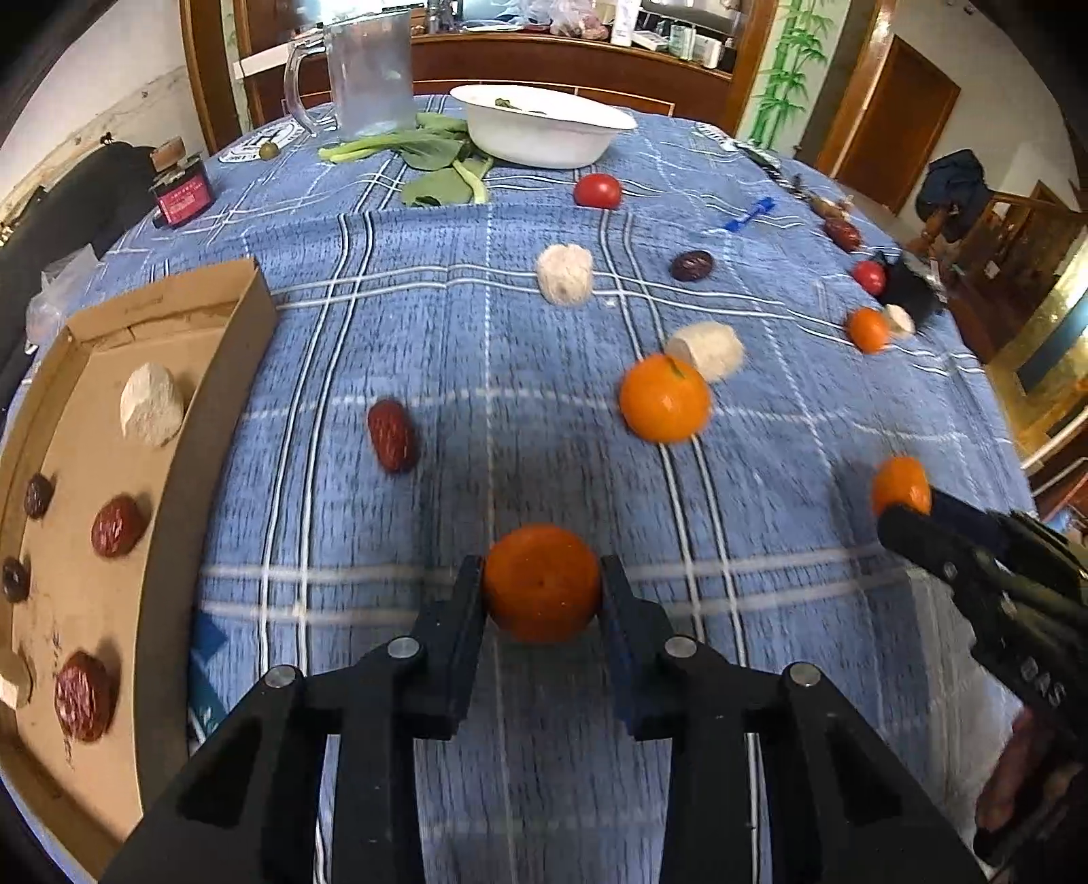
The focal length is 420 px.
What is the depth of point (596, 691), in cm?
11.7
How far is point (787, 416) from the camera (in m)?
0.179
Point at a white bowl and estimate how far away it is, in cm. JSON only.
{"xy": [545, 126], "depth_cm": 22.5}
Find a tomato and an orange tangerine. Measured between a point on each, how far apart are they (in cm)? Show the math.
Tomato: at (597, 191), depth ~ 23.4 cm
Orange tangerine: at (542, 579), depth ~ 10.0 cm
Offset across the image ~ 20.9 cm
Depth offset = 23.4 - 10.0 = 13.4 cm
Total distance = sqrt(offset across the image**2 + depth offset**2) = sqrt(20.9**2 + 13.4**2) = 24.8 cm
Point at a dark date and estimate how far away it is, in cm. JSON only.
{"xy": [692, 266], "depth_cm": 21.2}
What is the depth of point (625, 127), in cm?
23.3
